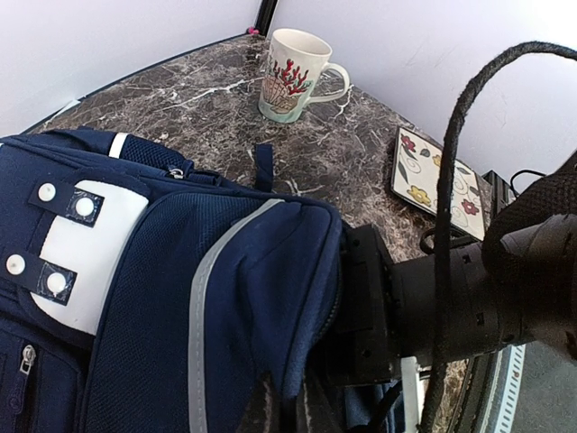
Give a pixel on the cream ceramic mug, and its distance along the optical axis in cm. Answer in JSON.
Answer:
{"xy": [288, 77], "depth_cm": 42.3}

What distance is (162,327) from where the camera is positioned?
0.534 feet

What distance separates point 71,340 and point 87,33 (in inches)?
18.19

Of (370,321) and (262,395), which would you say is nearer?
(262,395)

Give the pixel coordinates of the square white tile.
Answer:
(433, 176)

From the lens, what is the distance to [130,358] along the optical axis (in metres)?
0.150

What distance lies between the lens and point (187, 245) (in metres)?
0.189

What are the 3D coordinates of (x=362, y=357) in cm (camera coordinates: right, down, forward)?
(3.0, 5.2, 10.4)

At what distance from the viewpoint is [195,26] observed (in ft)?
1.869

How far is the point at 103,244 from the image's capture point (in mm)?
196

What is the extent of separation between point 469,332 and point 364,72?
2.438ft

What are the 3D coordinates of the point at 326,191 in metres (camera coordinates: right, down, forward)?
(0.066, -0.037, 0.437)

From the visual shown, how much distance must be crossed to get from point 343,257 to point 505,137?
2.398ft

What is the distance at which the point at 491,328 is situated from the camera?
10.3 centimetres

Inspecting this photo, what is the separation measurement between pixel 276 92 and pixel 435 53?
42.4 cm

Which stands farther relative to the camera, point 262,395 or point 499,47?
point 499,47

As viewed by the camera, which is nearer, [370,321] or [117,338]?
[370,321]

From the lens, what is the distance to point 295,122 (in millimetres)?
513

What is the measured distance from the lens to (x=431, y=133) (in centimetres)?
70.5
